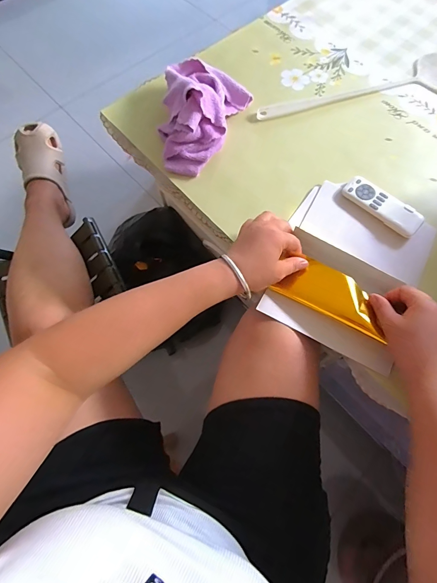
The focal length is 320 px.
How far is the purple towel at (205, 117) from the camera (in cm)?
53.0
